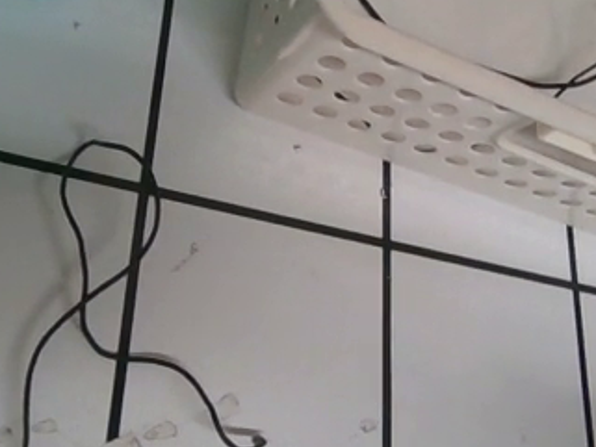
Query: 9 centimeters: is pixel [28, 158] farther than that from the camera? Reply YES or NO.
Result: YES
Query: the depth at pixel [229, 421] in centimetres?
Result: approximately 24.2 centimeters
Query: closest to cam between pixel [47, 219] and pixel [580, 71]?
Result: pixel [47, 219]
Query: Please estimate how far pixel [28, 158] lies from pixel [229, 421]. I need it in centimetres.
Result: approximately 10.9 centimeters
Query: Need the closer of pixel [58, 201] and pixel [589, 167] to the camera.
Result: pixel [58, 201]
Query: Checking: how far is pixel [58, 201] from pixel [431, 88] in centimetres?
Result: approximately 12.6 centimeters
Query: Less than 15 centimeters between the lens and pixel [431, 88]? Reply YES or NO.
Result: NO
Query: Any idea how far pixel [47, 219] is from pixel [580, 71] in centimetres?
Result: approximately 27.8 centimeters
